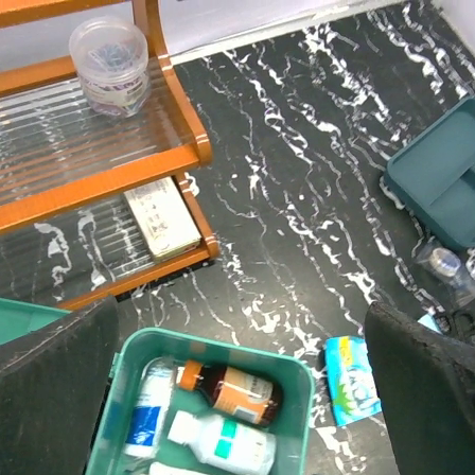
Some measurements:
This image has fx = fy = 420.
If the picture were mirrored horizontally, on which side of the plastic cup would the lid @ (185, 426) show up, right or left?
left
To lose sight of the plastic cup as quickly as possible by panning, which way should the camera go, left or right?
right
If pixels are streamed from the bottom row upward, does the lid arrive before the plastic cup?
yes
